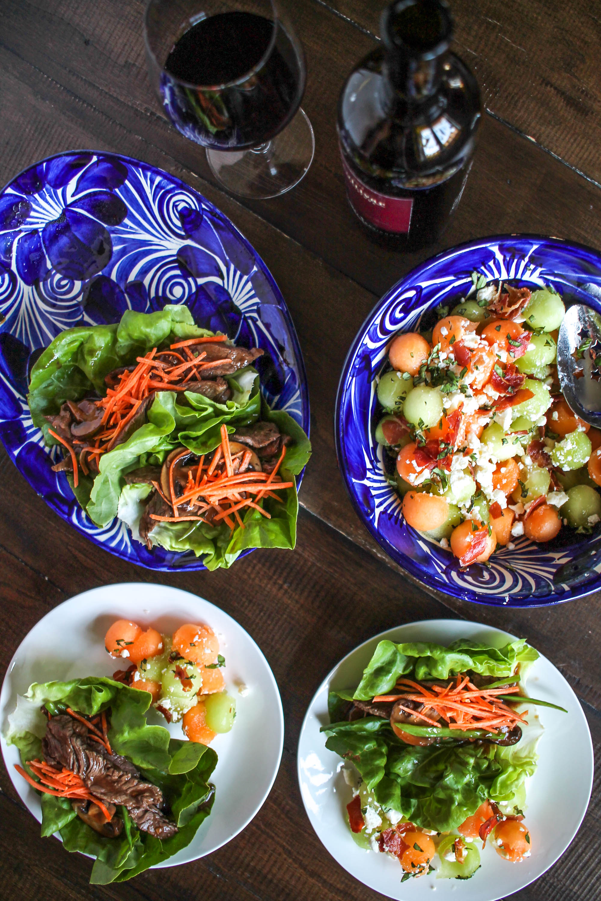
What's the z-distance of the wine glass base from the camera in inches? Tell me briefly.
About 23 in.
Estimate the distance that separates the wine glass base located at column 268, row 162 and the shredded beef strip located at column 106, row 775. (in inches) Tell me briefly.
Roughly 17 in in a straight line.
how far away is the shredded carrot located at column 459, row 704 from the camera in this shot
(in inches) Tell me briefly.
Roughly 22 in from the viewpoint.
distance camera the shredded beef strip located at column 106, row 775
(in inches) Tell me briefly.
It's 23 in away.
